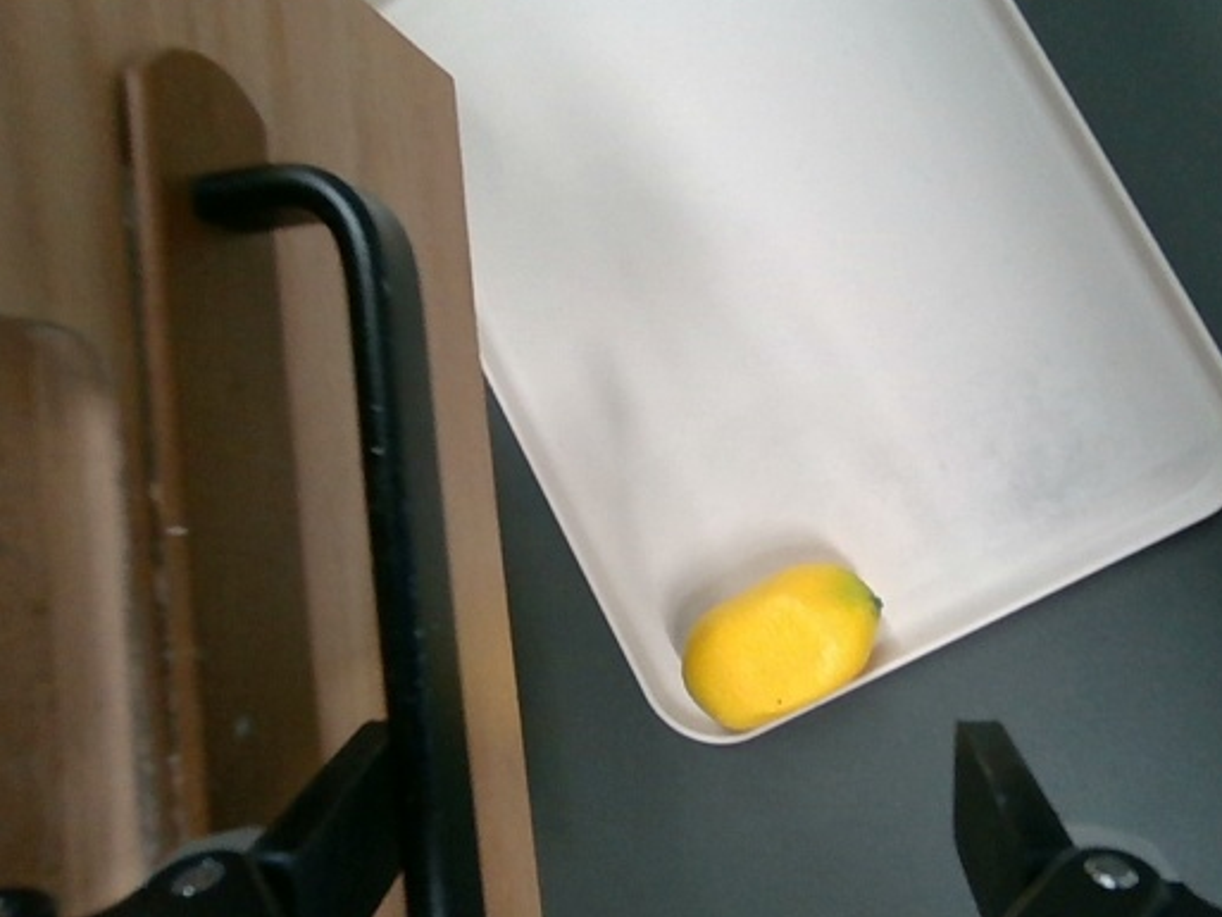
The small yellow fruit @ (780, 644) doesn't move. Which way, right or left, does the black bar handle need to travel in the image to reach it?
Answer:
right
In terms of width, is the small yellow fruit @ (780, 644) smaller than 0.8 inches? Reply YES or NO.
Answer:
NO
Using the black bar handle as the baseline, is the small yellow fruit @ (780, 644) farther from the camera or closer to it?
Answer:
farther
